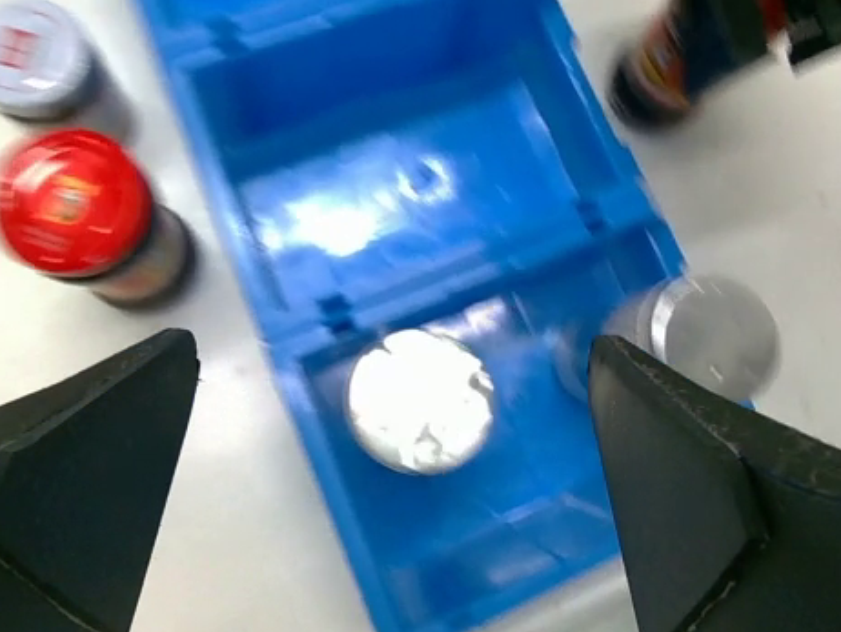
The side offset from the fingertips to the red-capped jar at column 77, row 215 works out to 6 inches to the left.
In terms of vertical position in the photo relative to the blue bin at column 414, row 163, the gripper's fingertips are further down.
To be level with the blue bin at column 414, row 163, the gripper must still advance 11 inches.
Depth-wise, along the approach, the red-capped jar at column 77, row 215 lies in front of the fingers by 5 inches.
